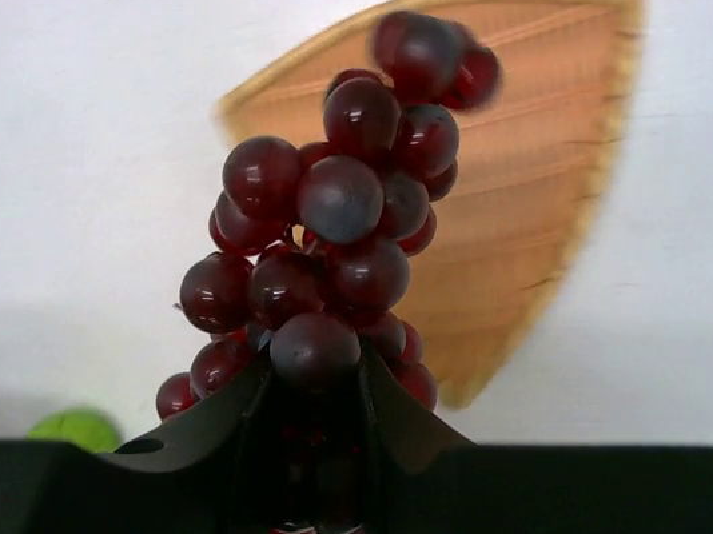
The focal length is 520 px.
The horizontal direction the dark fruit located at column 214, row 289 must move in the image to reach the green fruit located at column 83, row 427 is left.
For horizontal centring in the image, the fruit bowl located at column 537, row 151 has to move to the left.
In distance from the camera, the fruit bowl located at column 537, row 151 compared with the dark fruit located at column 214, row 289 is farther.
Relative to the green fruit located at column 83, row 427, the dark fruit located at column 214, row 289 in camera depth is closer.
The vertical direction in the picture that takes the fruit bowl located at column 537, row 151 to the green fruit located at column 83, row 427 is down.
